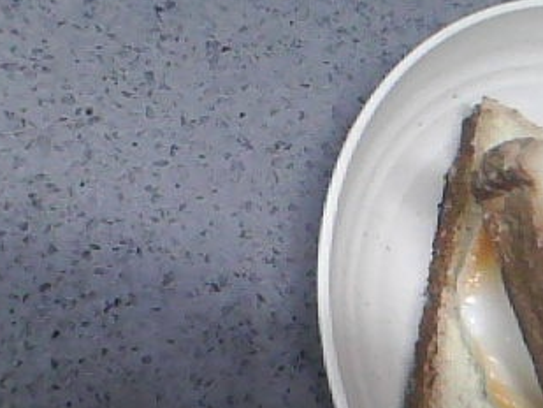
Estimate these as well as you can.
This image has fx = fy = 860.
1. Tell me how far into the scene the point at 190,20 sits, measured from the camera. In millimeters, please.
roughly 256 millimeters
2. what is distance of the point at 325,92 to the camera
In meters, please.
roughly 0.263 meters
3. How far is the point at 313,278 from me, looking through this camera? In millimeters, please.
roughly 244 millimeters
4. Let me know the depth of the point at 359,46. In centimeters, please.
roughly 27.2 centimeters
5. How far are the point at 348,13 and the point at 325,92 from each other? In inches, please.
roughly 1.2 inches
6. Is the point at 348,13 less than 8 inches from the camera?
no
